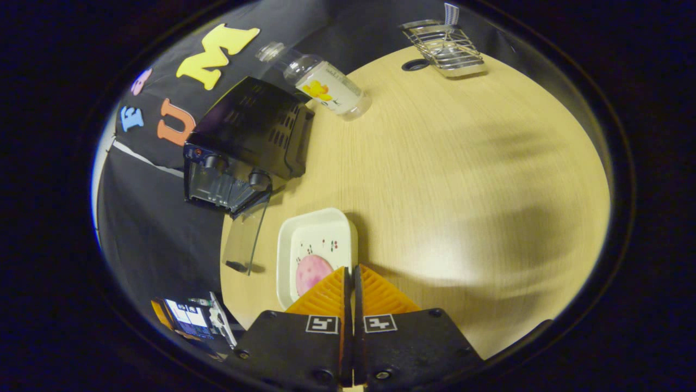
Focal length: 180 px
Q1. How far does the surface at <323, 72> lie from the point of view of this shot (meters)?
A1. 0.137

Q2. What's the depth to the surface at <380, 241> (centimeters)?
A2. 14.1

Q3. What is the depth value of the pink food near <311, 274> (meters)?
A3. 0.159

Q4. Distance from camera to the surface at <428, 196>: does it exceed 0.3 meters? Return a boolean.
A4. false

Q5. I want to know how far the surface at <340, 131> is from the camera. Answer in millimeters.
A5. 234

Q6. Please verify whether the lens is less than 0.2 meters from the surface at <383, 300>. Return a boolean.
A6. true

